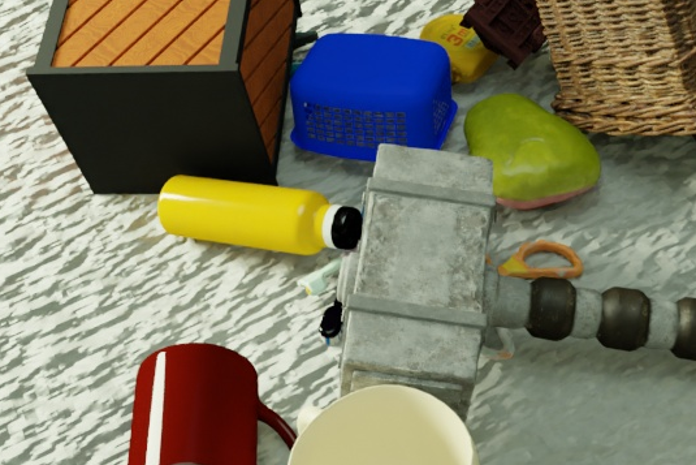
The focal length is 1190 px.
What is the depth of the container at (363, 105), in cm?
87.4
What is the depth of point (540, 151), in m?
0.815
